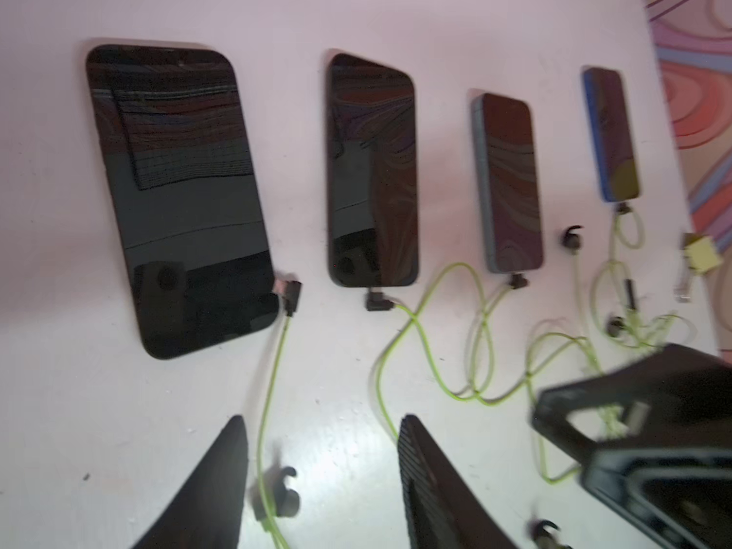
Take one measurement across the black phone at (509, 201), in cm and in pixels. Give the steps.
Real span ~ 14.8 cm
Opposite edges: (499, 95), (517, 271)
Span in the image = sqrt((517 - 499)**2 + (271 - 95)**2) = 177 px
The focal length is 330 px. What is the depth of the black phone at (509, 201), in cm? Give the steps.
Depth = focal length * real span / span in the image = 330 * 14.8 / 177 = 27.6 cm
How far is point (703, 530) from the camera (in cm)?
10.2
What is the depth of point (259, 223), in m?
0.188
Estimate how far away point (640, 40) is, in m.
0.458
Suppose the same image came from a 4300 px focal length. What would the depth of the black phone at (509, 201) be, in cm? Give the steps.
Depth = focal length * real span / span in the image = 4300 * 14.8 / 177 = 359.5 cm
